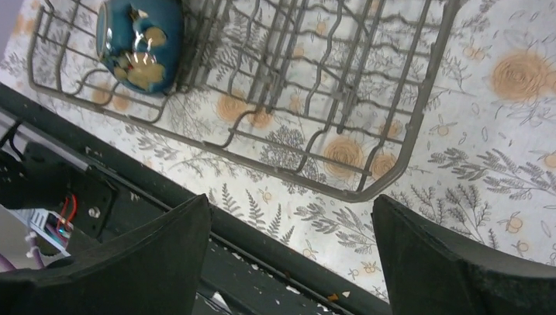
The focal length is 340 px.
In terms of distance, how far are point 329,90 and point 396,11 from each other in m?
0.102

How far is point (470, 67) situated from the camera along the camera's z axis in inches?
11.87

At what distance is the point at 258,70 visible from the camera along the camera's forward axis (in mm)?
379

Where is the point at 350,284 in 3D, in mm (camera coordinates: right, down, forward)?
(73, 128, 333)

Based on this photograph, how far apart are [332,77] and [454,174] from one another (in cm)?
15.3

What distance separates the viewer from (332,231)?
0.335 m

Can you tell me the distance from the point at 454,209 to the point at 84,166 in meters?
0.473

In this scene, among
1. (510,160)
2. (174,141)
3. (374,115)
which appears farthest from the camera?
(174,141)

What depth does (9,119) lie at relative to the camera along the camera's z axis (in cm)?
56.6

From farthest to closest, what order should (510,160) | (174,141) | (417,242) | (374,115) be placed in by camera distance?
(174,141), (374,115), (510,160), (417,242)

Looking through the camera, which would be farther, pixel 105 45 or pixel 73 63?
pixel 73 63

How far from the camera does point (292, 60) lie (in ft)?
1.216

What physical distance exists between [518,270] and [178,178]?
0.393 meters

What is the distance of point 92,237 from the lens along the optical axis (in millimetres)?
453

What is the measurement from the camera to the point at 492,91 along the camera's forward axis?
11.50 inches

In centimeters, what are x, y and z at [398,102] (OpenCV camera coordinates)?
(11.8, -5.4, 32.3)

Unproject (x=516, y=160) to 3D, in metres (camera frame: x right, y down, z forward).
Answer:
(0.207, 0.002, 0.279)

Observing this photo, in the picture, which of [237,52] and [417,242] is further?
[237,52]

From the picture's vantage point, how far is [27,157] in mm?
512

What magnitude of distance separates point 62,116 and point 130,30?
0.266m

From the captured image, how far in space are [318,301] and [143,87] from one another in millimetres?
291

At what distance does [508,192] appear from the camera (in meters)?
0.279

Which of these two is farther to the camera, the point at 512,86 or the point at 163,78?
the point at 163,78
